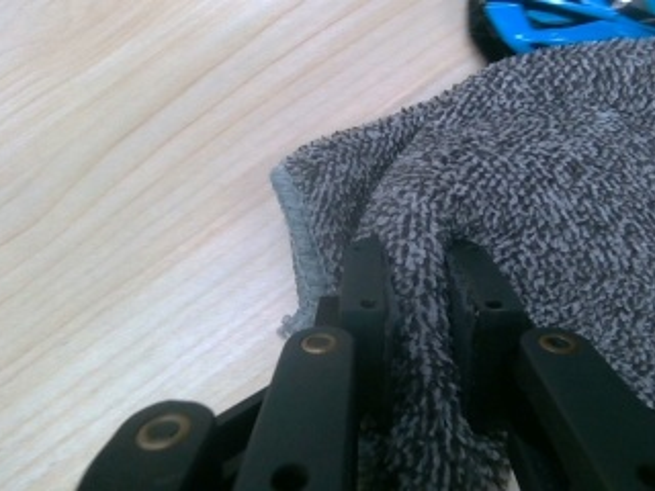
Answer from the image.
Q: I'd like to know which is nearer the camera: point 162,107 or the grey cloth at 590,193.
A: grey cloth at 590,193
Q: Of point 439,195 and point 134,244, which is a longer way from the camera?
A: point 134,244
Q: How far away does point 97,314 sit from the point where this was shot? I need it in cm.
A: 14.7
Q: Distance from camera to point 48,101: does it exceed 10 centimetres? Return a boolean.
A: True
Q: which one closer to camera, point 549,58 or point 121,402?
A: point 549,58
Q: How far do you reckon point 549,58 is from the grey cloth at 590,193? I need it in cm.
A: 3.4
